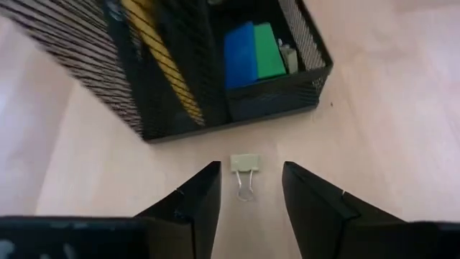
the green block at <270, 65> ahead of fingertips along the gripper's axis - 2 in
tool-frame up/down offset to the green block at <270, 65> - up: 2 in
